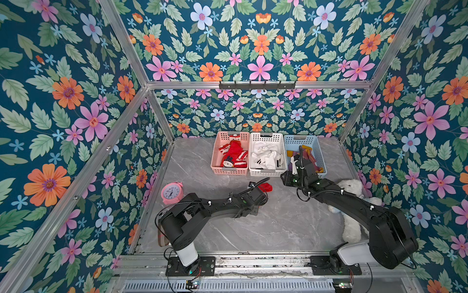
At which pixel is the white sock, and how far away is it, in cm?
(266, 155), 105.1 cm
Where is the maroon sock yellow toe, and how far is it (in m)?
(307, 150), 1.072 m
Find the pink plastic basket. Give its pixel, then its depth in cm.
(230, 156), 106.0 cm
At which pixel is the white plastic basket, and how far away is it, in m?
(267, 151), 1.089 m
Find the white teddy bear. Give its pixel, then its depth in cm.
(353, 230), 79.2 cm
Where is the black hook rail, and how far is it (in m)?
(280, 85), 0.919 m
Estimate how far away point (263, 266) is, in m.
0.762
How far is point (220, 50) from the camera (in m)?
0.829
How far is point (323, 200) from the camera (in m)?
0.614
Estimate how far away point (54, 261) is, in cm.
52.3
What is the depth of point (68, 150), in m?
0.567
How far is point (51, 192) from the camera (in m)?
0.517
